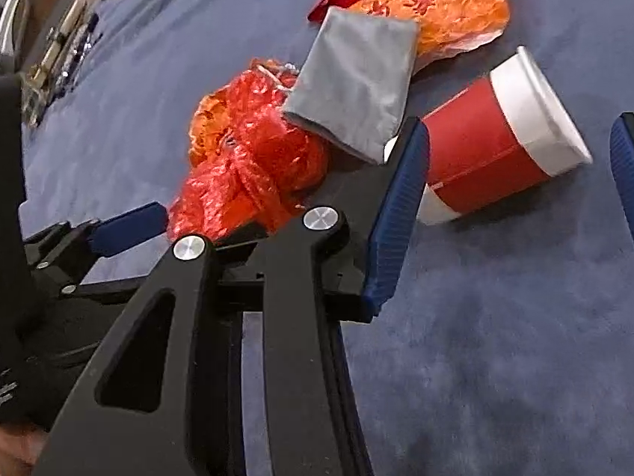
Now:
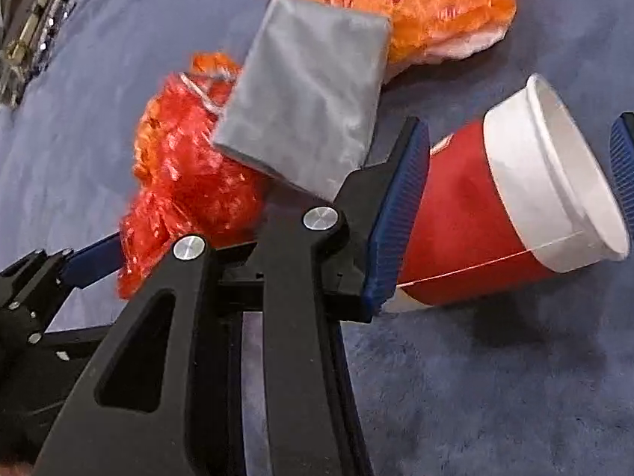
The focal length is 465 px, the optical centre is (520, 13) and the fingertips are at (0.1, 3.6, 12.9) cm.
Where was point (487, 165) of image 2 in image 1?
[493, 98]
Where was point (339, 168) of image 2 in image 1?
[377, 133]
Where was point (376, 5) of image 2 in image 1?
[407, 16]
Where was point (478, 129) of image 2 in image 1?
[485, 79]
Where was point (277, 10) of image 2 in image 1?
[330, 19]
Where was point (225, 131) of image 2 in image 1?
[293, 103]
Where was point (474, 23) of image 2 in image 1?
[479, 26]
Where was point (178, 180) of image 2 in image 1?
[249, 146]
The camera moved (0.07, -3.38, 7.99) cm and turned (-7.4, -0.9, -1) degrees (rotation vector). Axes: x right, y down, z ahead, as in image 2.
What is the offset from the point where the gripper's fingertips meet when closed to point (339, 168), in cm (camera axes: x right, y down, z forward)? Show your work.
Same point in image 1: (377, 133)
Lens distortion: significant, but it mostly cancels in the depth
Without the rotation = (377, 133) rotated by (7.4, 0.9, 1) degrees = (387, 68)
Parallax in y = 68 - 168 = -100 px
Pixels from centre = 68 - 13 = 55 px
Depth = (focal length × move down - pixels from centre × move ahead) / parallax = (465 × (-3.38) - 55 × 7.99) / (-100) = (-1571.7 - 439.45) / (-100) = -2011.15 / (-100) = 20.1 cm
Right of the camera ≈ -8.6 cm
Down from the camera ≈ 7.4 cm
From the fingertips = (right, down, depth) - fingertips = (-8.6, 7.4, 20.1) - (0.1, 3.6, 12.9) = (-8.7, 3.8, 7.2) cm
Between the fingers? no
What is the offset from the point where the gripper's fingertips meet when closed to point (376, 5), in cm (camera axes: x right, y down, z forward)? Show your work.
Same point in image 1: (407, 16)
Lens distortion: small
Without the rotation = (407, 16) rotated by (7.4, 0.9, 1) degrees = (414, -46)
Parallax in y = -46 - 5 = -51 px
Pixels from centre = -46 - 13 = -59 px
Depth = (focal length × move down - pixels from centre × move ahead) / parallax = (465 × (-3.38) - (-59) × 7.99) / (-51) = (-1571.7 - (-471.41)) / (-51) = -1100.29 / (-51) = 21.6 cm
Right of the camera ≈ -6.9 cm
Down from the camera ≈ -0.4 cm
From the fingertips = (right, down, depth) - fingertips = (-6.9, -0.4, 21.6) - (0.1, 3.6, 12.9) = (-7.0, -4.0, 8.7) cm
Between the fingers? no
